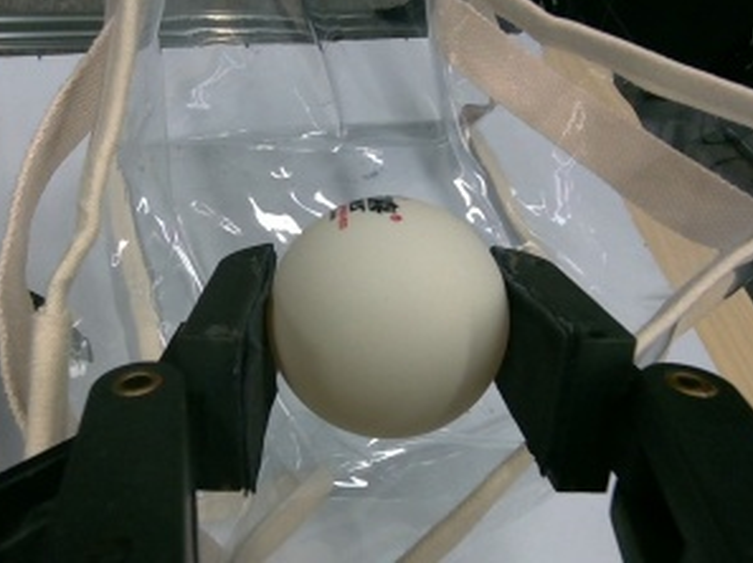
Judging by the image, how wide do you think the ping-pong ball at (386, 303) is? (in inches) approximately 1.5 in
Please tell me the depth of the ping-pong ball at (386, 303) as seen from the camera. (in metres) approximately 0.081 m
